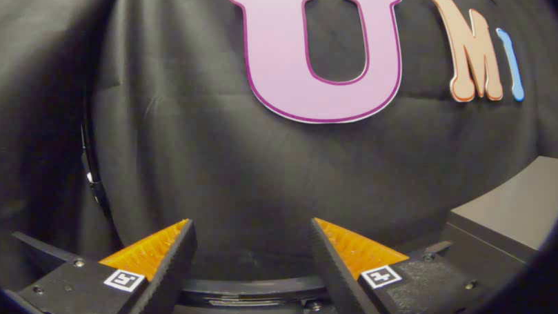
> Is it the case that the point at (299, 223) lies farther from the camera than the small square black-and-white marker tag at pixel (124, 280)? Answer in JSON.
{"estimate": true}
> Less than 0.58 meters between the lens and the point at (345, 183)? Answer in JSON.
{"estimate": true}
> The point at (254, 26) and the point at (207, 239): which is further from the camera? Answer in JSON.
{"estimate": "point at (207, 239)"}
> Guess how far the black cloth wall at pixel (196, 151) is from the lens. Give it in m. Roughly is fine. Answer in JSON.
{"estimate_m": 0.27}
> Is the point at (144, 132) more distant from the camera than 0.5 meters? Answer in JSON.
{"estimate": false}
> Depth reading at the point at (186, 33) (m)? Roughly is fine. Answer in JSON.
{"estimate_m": 0.24}
